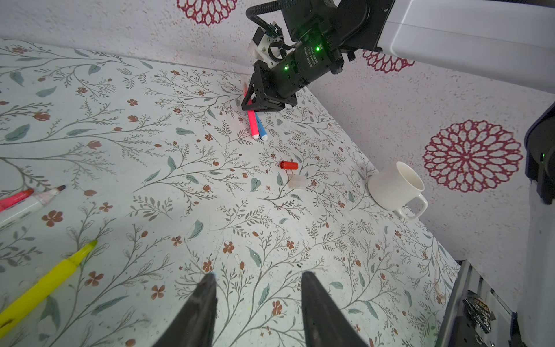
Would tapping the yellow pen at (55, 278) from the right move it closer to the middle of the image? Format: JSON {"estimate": "no"}
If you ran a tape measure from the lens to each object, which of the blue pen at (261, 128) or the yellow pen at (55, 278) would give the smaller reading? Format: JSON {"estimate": "the yellow pen"}
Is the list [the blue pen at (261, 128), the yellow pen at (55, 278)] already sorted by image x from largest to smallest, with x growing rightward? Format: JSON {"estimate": "yes"}
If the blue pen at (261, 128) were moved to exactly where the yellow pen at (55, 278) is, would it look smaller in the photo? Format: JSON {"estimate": "no"}
